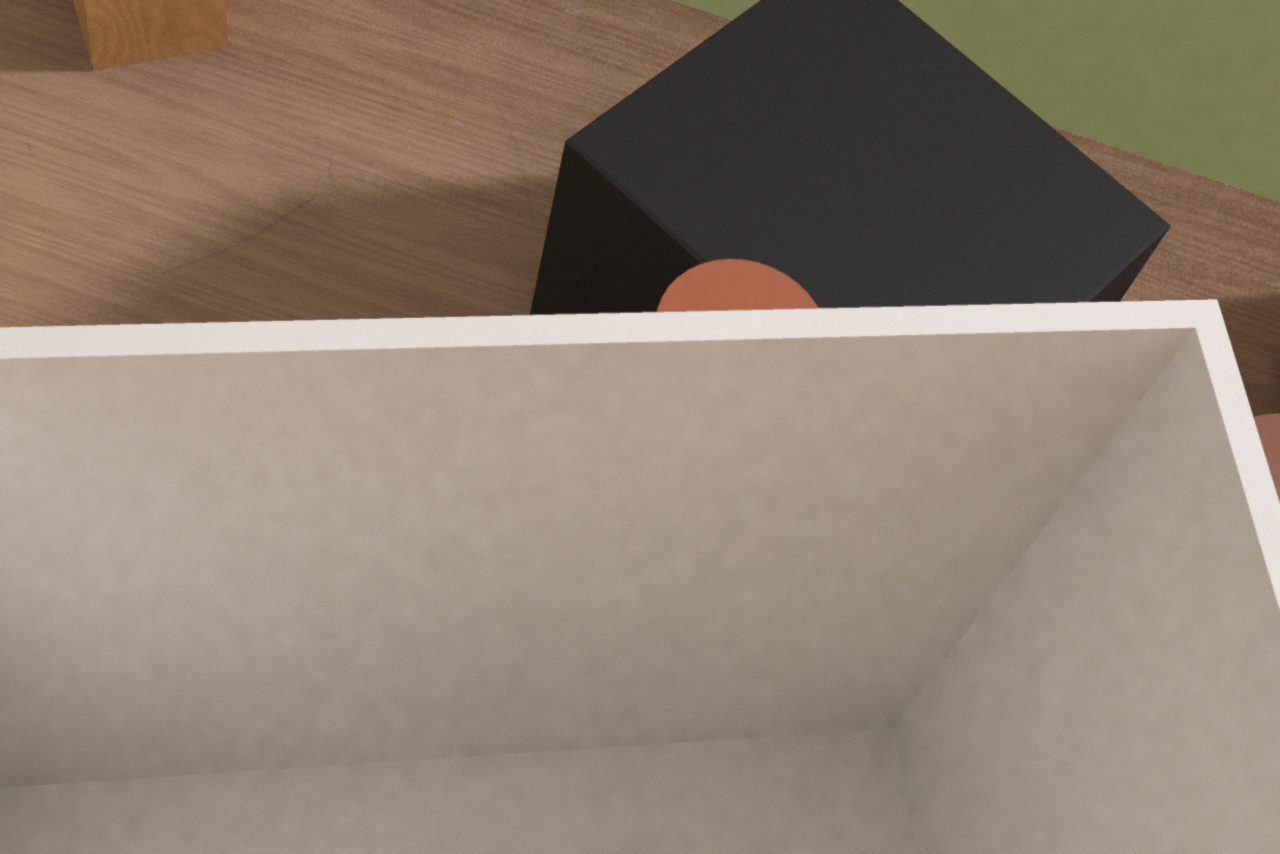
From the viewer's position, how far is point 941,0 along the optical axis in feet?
2.820

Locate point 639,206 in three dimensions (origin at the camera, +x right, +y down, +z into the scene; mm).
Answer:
(0, -44, 394)

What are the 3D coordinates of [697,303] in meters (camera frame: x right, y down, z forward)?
(0.010, -0.021, 0.341)

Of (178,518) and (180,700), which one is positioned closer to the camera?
(178,518)

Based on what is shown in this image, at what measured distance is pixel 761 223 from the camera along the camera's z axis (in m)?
0.396

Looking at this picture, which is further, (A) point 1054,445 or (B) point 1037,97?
(B) point 1037,97

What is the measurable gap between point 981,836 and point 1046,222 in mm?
124

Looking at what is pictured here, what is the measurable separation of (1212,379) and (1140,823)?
7.5cm

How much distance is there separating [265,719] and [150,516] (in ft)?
0.300

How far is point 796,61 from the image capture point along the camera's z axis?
1.371 feet

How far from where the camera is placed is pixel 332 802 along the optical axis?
40.8cm

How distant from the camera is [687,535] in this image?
333mm

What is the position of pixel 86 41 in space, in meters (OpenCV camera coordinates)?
(-0.136, -0.095, 0.489)

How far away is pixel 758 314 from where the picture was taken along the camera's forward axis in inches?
11.03

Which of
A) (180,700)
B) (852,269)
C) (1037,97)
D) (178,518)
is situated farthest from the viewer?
(1037,97)

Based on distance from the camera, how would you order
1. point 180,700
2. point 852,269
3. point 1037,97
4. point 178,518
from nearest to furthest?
1. point 178,518
2. point 180,700
3. point 852,269
4. point 1037,97

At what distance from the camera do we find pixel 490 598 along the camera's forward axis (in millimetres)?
346

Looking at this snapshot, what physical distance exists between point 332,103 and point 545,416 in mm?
230

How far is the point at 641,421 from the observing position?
29.5 centimetres

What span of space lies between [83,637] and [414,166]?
18.7 cm

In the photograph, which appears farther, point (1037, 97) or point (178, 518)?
point (1037, 97)

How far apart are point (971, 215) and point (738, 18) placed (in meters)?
0.066

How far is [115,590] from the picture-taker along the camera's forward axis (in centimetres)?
32.4
